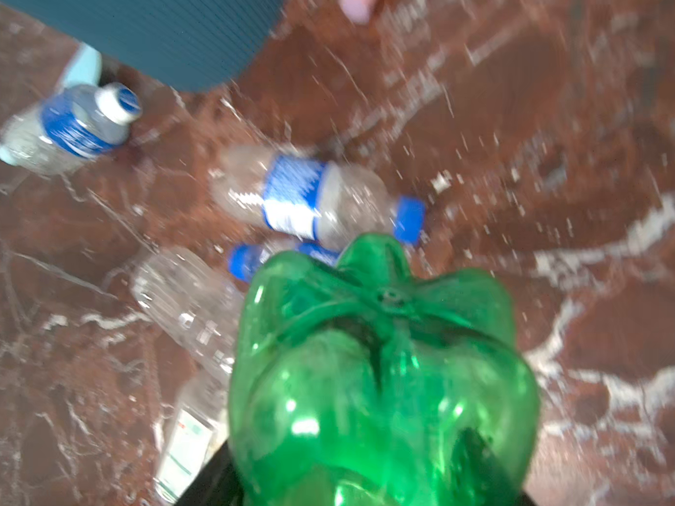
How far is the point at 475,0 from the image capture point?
0.249 m

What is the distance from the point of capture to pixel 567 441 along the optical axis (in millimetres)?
211

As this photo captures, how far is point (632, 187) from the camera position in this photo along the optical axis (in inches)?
8.06

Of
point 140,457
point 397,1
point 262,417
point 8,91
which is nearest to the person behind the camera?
point 262,417

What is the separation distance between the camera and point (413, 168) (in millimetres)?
261

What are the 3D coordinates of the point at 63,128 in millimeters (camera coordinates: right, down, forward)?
(-278, -119, 348)

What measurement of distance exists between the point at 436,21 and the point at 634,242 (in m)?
0.206

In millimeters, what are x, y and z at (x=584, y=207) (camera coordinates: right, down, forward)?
(165, -28, 214)

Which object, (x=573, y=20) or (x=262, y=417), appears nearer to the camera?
(x=262, y=417)

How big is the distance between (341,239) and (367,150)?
8.6cm

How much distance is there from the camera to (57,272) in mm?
434

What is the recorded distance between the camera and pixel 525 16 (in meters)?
0.234

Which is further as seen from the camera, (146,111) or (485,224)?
(146,111)

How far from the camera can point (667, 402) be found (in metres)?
0.193

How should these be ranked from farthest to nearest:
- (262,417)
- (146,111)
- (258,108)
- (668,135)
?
(146,111) → (258,108) → (668,135) → (262,417)

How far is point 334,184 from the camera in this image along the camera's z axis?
0.748ft

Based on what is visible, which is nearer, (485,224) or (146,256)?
(485,224)

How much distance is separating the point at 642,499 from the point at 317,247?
0.254m

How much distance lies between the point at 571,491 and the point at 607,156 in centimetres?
20.6

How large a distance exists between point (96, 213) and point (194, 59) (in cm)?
22.8

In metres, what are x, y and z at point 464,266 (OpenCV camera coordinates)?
(0.094, 0.009, 0.241)

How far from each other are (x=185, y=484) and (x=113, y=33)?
0.326m

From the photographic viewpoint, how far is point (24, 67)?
489 millimetres
